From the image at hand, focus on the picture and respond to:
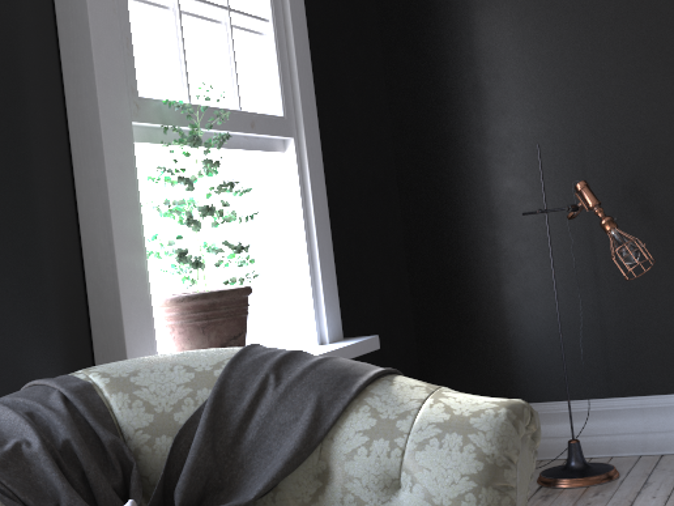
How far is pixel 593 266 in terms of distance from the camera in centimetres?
658

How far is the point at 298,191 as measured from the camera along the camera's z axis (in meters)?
5.49

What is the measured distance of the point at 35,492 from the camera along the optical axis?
2592mm

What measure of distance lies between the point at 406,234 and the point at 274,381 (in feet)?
13.8

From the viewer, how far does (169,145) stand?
4432mm

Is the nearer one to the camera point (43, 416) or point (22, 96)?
point (43, 416)

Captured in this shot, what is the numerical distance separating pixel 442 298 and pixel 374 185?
833mm

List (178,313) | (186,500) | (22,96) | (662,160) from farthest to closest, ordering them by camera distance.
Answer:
(662,160) → (178,313) → (22,96) → (186,500)

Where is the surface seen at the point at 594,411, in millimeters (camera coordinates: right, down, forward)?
(1478, 905, 6596)

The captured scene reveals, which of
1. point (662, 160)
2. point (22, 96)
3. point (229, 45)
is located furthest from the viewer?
point (662, 160)

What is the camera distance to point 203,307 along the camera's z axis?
4299 mm

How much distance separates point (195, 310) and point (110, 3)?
115 centimetres

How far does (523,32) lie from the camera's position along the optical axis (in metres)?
6.67

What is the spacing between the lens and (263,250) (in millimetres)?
5680

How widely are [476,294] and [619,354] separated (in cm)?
91

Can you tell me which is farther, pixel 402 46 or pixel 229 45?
pixel 402 46

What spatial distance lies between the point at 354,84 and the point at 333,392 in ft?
12.9

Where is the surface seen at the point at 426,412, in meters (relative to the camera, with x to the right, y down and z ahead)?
(0.21, 0.38, 2.78)

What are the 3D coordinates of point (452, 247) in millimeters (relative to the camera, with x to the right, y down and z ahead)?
(693, -32, 6910)

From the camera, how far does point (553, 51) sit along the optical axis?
6.61m

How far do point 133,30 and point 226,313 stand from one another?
3.65 ft

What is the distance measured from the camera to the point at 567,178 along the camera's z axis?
6612 mm

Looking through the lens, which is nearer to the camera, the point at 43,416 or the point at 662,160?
the point at 43,416
